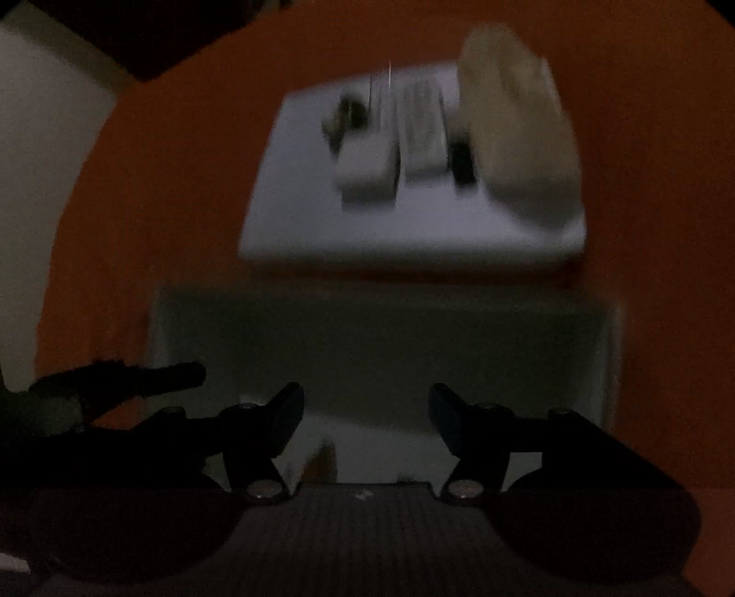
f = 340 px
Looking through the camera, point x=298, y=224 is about 37 centimetres away.
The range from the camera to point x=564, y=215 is 26 centimetres.
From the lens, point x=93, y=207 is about 66 centimetres away.
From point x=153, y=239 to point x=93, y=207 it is 42 centimetres.
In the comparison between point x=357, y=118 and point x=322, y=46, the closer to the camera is point x=357, y=118.
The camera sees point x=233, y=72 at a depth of 53 centimetres.
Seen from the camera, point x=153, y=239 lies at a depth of 51 centimetres.
